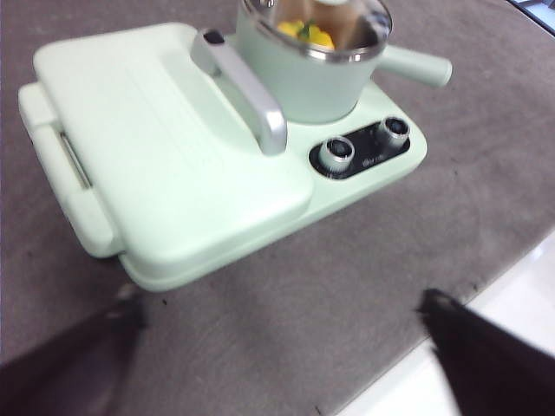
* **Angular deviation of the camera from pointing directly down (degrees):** 35°
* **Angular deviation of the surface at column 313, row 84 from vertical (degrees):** 3°
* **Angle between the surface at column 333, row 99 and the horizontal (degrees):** 89°
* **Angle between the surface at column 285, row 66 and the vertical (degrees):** 5°
